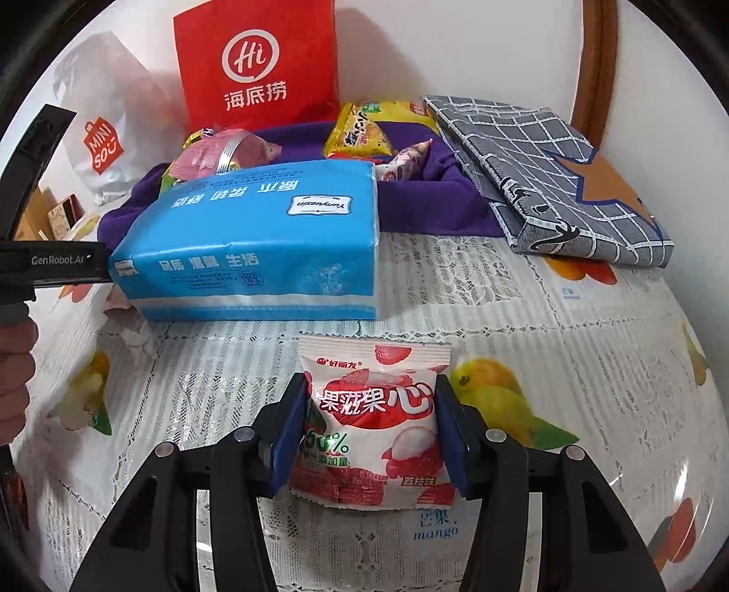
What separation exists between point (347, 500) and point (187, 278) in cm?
12.0

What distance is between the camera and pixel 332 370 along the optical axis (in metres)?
0.112

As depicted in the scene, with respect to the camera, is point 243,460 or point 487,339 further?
point 487,339

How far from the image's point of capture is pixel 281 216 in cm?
11.0

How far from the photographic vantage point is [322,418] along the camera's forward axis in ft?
0.315

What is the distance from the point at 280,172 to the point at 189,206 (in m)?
0.054

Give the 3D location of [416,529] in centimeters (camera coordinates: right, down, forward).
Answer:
(1.7, 8.2, 8.0)

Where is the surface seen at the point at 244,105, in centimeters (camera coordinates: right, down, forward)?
(-17.5, -28.5, 28.5)

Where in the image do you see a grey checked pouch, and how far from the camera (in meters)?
(547, 176), 0.239 meters

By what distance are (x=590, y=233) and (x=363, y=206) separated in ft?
0.599

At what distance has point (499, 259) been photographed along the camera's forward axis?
18.3cm

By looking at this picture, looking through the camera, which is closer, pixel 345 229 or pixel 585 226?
pixel 345 229

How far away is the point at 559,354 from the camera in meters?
0.132

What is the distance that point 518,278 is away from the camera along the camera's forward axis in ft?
0.558

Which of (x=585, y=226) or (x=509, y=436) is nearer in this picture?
(x=509, y=436)

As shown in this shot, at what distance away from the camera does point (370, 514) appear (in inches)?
3.35

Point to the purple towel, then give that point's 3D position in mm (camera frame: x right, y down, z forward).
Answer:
(420,210), at (35, -69, 185)

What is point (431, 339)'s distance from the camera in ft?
0.462

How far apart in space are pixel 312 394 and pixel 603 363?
16.7cm
